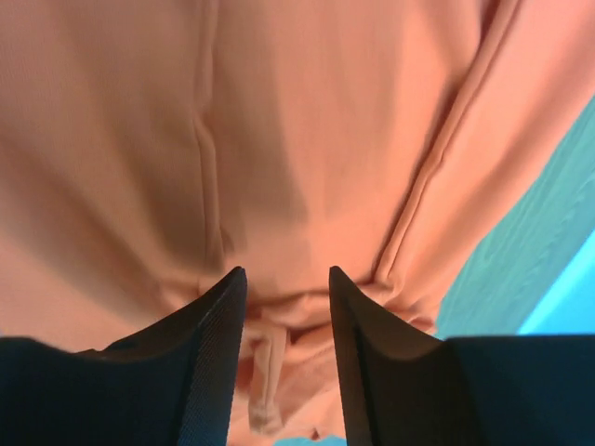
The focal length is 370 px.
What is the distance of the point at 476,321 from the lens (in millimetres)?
370

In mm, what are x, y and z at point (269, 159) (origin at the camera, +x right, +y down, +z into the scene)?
(-11, -24, 134)

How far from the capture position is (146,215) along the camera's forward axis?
12.1 cm

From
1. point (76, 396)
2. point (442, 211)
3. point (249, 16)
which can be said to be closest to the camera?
point (76, 396)

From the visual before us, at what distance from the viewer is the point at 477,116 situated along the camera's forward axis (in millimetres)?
153

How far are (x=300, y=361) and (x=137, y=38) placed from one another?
176mm

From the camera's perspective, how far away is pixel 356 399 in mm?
73

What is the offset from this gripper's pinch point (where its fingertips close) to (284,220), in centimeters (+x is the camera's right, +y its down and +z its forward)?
(-0.1, -2.1, 0.9)

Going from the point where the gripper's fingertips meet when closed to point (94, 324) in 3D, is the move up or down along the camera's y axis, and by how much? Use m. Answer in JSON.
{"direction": "down", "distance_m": 0.020}

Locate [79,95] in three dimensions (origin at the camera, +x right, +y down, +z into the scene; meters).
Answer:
(-0.055, -0.033, 0.091)

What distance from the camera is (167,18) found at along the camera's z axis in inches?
3.41

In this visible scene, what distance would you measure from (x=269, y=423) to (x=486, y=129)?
19.5cm

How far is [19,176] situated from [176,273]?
63 mm

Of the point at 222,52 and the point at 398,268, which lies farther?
the point at 398,268

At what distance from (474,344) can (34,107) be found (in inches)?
4.13

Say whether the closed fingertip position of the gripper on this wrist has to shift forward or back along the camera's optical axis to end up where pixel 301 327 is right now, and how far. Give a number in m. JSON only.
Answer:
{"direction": "forward", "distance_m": 0.062}

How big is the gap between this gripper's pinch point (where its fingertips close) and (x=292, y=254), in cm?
2.7

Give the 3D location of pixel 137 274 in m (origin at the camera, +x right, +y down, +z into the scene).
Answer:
(-0.060, 0.018, 0.135)

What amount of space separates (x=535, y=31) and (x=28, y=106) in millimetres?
169

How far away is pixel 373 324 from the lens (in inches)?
3.40

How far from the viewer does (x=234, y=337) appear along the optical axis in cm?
11.6

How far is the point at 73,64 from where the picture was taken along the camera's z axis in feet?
0.282

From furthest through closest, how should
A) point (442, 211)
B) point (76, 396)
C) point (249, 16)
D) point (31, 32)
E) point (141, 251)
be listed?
point (442, 211)
point (141, 251)
point (249, 16)
point (31, 32)
point (76, 396)

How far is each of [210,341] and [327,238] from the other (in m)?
0.099

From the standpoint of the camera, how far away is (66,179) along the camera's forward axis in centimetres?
10.3

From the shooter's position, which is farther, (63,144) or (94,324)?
(94,324)
